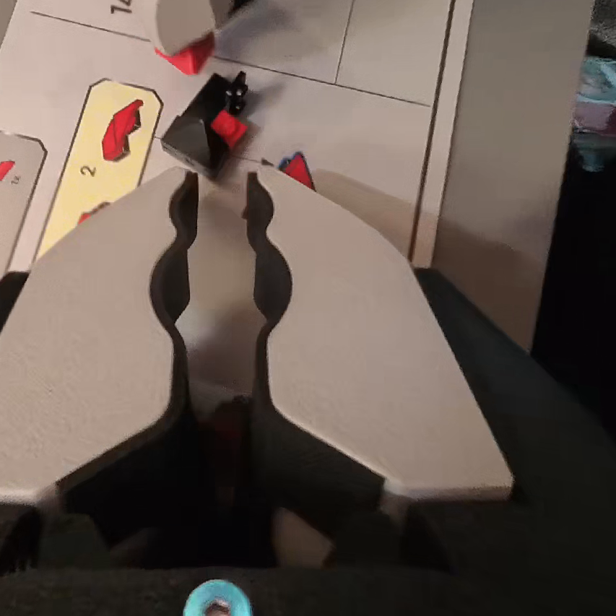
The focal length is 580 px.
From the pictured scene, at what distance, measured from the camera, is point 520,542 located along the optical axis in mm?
68

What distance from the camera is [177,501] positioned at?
0.14m

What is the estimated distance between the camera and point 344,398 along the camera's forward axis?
78mm

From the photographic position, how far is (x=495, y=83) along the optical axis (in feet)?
0.54

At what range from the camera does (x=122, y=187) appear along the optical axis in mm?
145

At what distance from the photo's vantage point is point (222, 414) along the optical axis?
0.15 meters

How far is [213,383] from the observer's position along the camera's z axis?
147mm

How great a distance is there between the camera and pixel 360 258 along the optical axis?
0.10 m
